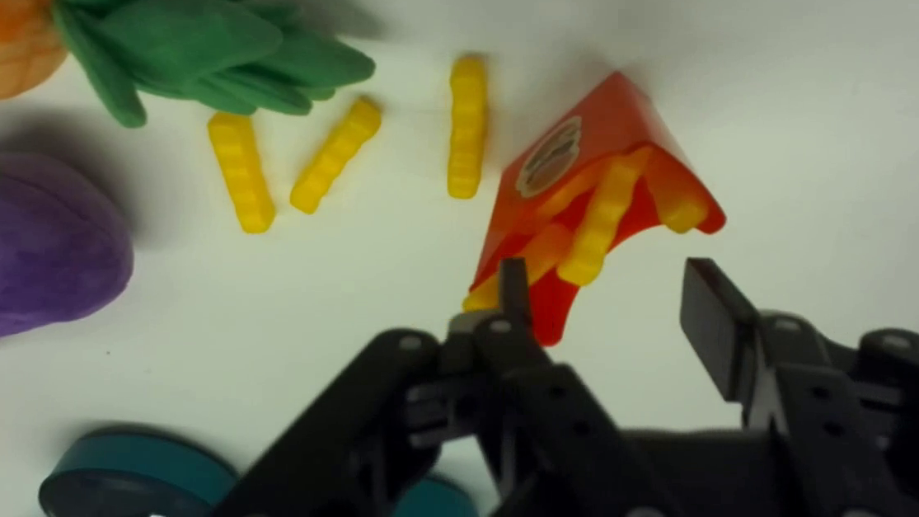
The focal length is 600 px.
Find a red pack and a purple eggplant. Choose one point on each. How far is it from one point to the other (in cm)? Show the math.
Red pack: pixel (617, 117), depth: about 18.5 cm
Purple eggplant: pixel (36, 245), depth: about 21.0 cm
Gap across the image: about 20.0 cm
Depth gap = 21.0 - 18.5 = 2.5 cm
Total distance = sqrt(gap across the image^2 + depth gap^2) = sqrt(20.0^2 + 2.5^2) = 20.2 cm
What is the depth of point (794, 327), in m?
0.124
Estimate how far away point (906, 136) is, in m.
0.226
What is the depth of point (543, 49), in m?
0.209
